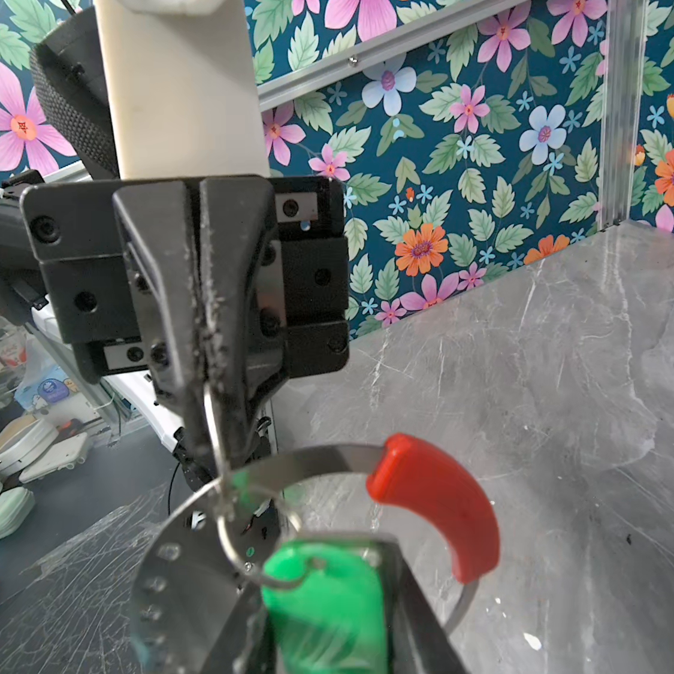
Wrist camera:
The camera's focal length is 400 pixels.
Current distance from fingertips to the green key tag near (x=325, y=628) in inches? 0.7
